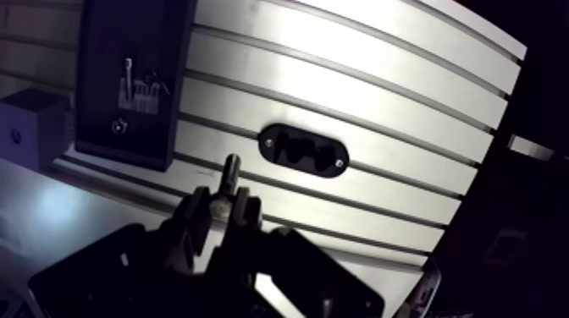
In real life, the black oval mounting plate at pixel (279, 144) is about 10.3 cm long.
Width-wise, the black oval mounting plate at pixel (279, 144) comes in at 4.4 cm.
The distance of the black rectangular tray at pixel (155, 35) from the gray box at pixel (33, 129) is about 17.4 cm.
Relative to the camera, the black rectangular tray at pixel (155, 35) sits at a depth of 30.5 cm.
